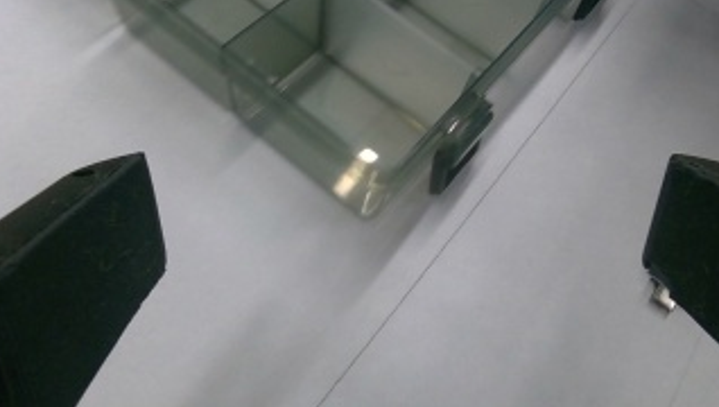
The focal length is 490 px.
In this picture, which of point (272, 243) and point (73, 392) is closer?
point (73, 392)

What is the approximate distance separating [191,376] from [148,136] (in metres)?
0.09

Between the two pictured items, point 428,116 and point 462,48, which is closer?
point 428,116

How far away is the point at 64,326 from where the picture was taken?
6.5 centimetres

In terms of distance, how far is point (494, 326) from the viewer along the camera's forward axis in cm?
16.4

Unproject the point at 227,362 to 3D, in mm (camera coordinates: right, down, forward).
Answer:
(-40, 49, 150)

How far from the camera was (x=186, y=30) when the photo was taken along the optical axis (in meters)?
0.15

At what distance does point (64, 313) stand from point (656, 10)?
0.28 m

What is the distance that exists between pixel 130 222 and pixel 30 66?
14.5 cm

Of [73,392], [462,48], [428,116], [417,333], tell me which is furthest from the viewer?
[462,48]

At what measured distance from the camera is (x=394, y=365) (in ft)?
0.51

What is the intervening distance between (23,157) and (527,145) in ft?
0.61

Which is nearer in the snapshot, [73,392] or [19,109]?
[73,392]

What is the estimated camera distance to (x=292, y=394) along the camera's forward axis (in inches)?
5.84

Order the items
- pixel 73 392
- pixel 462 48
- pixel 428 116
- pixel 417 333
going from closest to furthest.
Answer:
pixel 73 392 < pixel 417 333 < pixel 428 116 < pixel 462 48

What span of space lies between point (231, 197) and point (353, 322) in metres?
0.06

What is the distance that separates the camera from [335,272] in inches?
6.53

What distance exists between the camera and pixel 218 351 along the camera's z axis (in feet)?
0.50

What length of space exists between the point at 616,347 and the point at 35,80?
22.9 centimetres

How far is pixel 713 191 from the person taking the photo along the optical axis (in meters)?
0.07

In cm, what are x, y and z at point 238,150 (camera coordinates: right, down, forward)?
(-4.4, -1.9, 18.1)

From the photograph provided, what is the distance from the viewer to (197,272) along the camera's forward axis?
0.16 metres

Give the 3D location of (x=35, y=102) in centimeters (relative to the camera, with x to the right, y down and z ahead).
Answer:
(-11.7, -3.6, 17.9)
